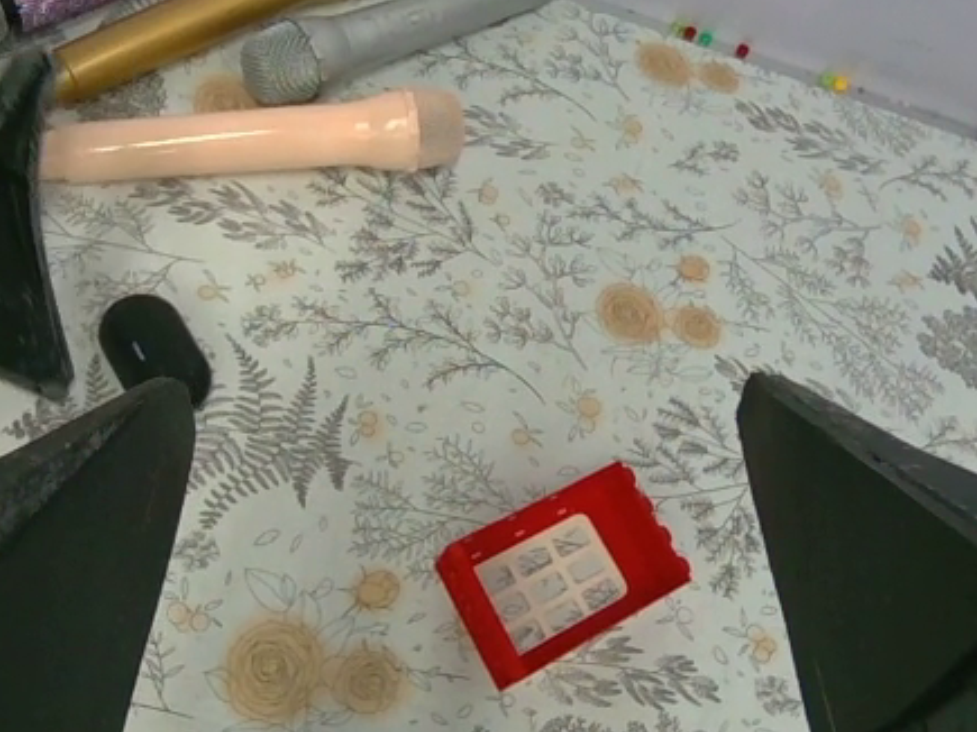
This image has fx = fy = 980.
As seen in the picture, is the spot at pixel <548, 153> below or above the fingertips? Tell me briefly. The spot at pixel <548, 153> appears above the fingertips in the picture.
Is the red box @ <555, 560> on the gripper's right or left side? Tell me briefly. The red box @ <555, 560> is positioned to the gripper's right.
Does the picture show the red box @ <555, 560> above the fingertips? No.
